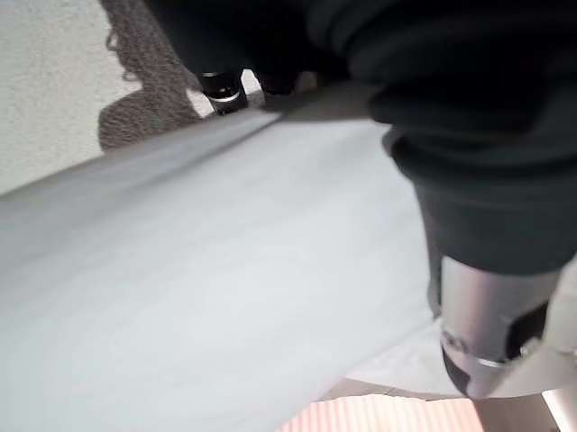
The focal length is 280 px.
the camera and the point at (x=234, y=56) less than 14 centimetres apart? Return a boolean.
True
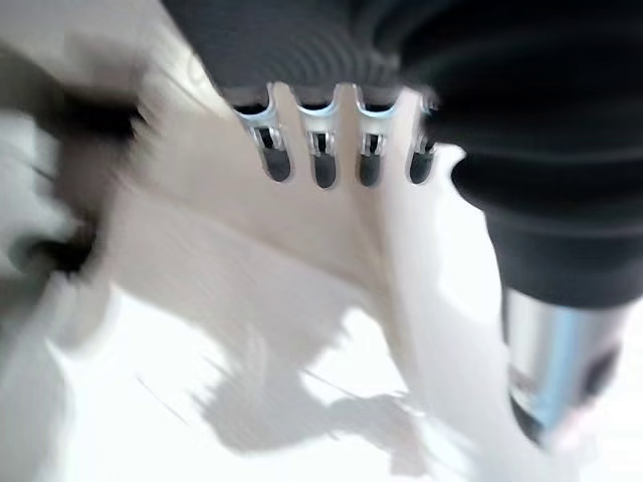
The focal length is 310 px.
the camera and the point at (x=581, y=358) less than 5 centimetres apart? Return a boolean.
False
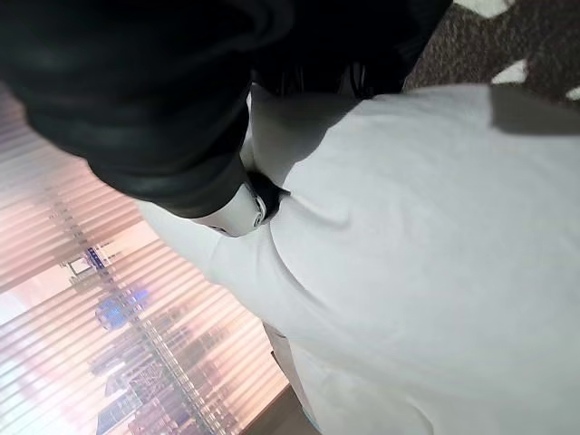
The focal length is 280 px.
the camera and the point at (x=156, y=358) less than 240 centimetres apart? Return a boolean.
True
